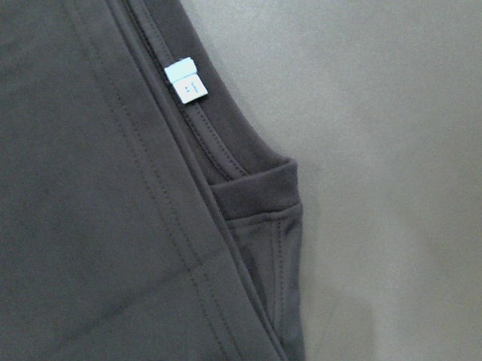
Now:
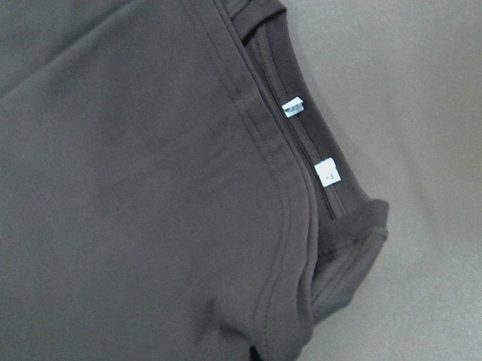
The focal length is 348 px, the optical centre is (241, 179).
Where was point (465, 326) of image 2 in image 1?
out of view
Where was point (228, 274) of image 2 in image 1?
out of view
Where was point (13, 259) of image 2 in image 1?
out of view
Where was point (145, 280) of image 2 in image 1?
out of view
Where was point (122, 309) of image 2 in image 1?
out of view
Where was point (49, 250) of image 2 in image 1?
out of view
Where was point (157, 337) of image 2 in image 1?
out of view
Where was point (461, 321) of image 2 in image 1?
out of view
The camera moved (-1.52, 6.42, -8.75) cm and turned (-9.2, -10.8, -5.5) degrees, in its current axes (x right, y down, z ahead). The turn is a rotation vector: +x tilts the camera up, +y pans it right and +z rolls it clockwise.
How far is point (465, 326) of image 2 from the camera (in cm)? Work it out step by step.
Match in image 1: out of view, so can't triangulate
Estimated depth ≈ 23.8 cm
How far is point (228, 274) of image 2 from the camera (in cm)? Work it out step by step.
Match in image 1: out of view, so can't triangulate
Estimated depth ≈ 24.6 cm
